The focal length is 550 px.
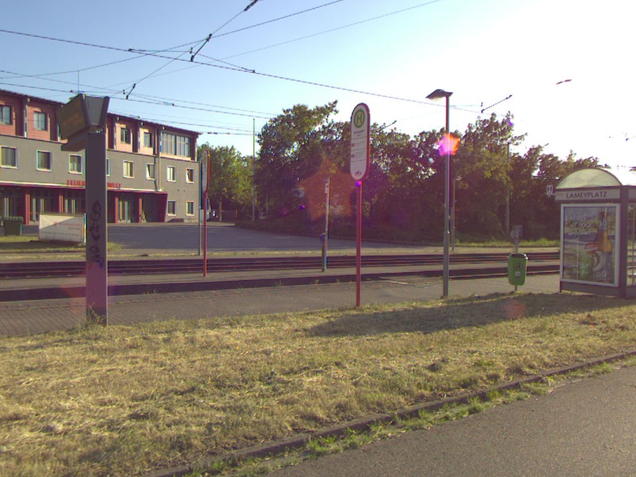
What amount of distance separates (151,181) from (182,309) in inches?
2355

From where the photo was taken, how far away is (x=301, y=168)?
2278 inches

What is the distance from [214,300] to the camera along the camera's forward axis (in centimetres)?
1060

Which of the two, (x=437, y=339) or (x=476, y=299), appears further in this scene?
(x=476, y=299)

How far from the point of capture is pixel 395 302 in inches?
426

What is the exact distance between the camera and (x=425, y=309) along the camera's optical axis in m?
10.1

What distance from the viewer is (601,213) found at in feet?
45.7

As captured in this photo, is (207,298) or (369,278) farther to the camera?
(369,278)

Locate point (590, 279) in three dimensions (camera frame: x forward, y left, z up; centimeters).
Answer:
(1413, -641, -93)

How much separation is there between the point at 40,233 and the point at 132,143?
32.0 m

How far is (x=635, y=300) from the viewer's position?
39.8ft

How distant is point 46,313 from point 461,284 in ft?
33.6

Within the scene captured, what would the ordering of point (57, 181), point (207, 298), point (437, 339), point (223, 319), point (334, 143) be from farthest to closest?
point (334, 143) → point (57, 181) → point (207, 298) → point (223, 319) → point (437, 339)

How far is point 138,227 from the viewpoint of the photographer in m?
46.3

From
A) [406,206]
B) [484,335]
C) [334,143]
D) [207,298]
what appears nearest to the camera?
[484,335]

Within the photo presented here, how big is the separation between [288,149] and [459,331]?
52.5 m

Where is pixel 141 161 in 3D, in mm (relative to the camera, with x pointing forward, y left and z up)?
(63943, 21418, 9004)

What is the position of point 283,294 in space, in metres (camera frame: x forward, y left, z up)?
(11.78, 0.78, -1.16)

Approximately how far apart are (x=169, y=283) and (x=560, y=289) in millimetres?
9399

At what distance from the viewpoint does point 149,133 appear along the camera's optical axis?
217 ft

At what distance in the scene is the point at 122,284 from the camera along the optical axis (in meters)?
13.1

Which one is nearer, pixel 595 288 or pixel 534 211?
pixel 595 288

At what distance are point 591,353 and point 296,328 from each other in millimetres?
3663
